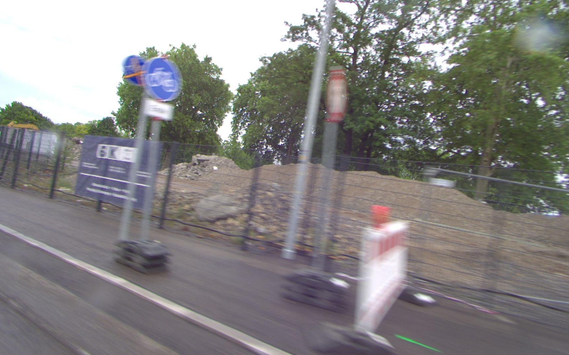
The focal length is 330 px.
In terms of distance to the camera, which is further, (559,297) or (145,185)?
(145,185)

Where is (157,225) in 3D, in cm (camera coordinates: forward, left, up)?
(859, 333, -122)

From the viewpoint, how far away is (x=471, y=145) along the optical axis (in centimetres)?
2643

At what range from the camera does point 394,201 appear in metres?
20.6

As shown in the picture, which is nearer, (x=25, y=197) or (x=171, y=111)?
(x=171, y=111)

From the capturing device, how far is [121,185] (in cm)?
882

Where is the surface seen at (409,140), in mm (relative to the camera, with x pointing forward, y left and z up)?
(29110, -11075, 3219)

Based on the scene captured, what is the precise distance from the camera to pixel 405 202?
20.1 meters

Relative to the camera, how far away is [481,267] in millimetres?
8242

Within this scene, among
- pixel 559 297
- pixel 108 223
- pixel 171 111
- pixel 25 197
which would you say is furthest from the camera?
pixel 25 197

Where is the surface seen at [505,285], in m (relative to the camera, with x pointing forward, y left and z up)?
(7.16, -4.88, -2.29)

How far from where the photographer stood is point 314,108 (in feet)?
21.6

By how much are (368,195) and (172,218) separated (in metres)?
15.4

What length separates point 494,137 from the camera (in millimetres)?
25203

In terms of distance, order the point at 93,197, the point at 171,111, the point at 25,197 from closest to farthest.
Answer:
the point at 171,111 < the point at 93,197 < the point at 25,197

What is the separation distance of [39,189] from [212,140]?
5575 cm

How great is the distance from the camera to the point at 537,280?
306 inches

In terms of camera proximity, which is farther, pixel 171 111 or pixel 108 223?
pixel 108 223

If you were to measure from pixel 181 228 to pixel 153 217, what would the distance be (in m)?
1.72

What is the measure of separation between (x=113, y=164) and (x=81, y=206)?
221cm

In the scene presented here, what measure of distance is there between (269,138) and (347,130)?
29.0 m

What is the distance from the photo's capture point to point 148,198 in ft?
27.2

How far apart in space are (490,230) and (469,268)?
38.3ft
